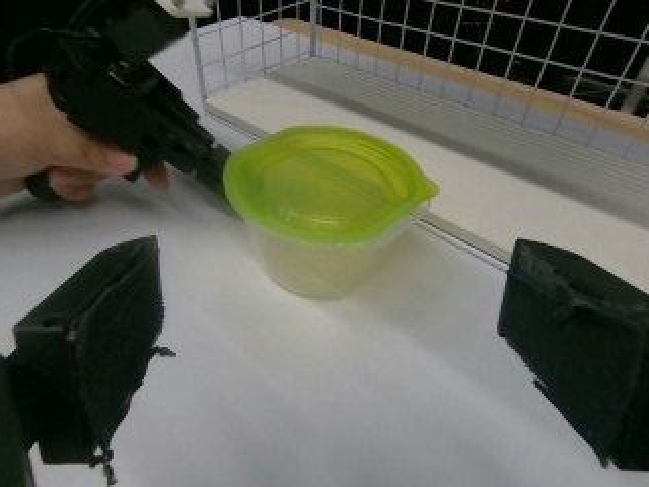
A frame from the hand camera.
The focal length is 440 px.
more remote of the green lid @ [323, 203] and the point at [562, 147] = the point at [562, 147]
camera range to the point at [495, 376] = 22.5 cm
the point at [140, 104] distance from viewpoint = 24.0 cm
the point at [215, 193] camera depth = 29.3 cm
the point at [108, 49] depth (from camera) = 23.5 cm
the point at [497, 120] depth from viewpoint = 38.8 cm
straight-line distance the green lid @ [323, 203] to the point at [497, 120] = 23.3 cm
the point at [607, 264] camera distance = 26.5 cm
